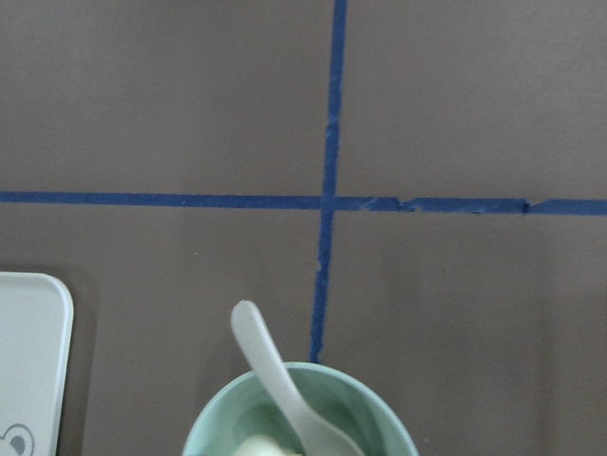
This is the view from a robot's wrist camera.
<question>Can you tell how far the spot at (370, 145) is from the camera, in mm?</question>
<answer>About 308 mm from the camera.</answer>
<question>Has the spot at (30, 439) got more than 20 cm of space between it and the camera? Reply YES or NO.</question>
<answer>YES</answer>
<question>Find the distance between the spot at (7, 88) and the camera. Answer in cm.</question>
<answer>41 cm, roughly.</answer>
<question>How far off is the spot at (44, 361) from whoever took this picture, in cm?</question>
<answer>35 cm, roughly.</answer>
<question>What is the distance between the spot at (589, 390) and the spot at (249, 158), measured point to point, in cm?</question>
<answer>About 26 cm, straight-line.</answer>
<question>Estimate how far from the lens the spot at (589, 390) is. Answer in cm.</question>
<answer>25 cm.</answer>
